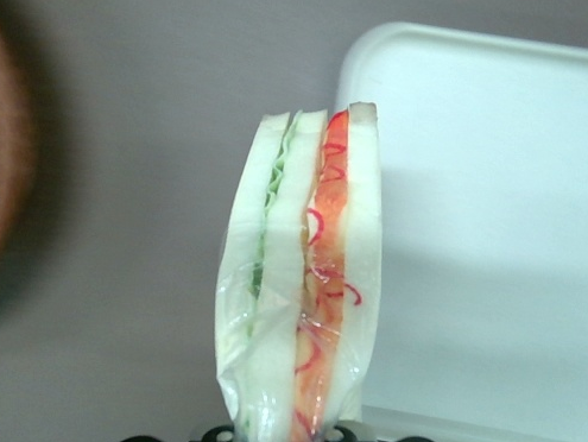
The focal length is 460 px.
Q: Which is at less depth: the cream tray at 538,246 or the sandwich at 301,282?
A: When the cream tray at 538,246 and the sandwich at 301,282 are compared by distance to the camera, the closer is the sandwich.
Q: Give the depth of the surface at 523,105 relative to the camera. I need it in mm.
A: The z-distance from the camera to the surface at 523,105 is 275 millimeters.
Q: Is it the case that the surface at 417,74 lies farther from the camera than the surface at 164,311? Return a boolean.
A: False
